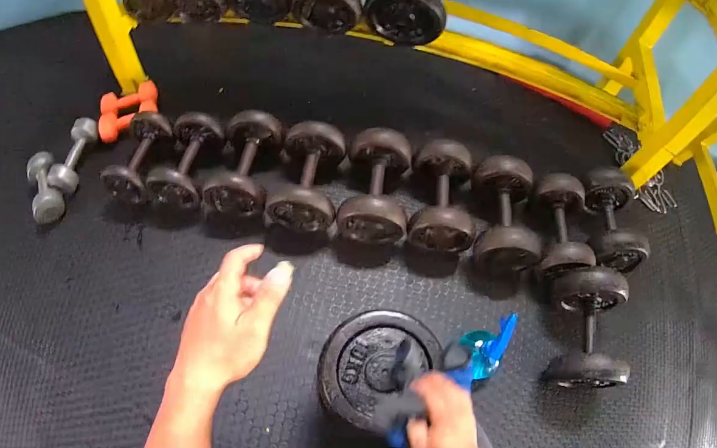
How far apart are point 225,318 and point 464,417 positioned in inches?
12.47

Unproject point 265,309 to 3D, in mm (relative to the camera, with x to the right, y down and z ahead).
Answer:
(-73, 67, 284)

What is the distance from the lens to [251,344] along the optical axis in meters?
0.27

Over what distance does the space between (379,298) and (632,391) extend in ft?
2.39

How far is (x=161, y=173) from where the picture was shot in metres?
0.74

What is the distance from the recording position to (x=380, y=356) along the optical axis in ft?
1.63

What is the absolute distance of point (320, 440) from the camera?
24.73 inches

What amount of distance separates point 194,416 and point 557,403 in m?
0.78

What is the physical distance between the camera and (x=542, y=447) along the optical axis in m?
0.64

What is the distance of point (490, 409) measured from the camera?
68.1 centimetres

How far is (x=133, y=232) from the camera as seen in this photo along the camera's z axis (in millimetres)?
795

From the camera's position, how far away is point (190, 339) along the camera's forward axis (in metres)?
0.27

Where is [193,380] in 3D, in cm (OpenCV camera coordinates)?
(-12.7, 11.7, 24.9)

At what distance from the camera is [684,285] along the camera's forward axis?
0.89 meters

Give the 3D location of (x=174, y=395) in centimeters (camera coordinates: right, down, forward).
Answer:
(-14.5, 12.9, 24.4)
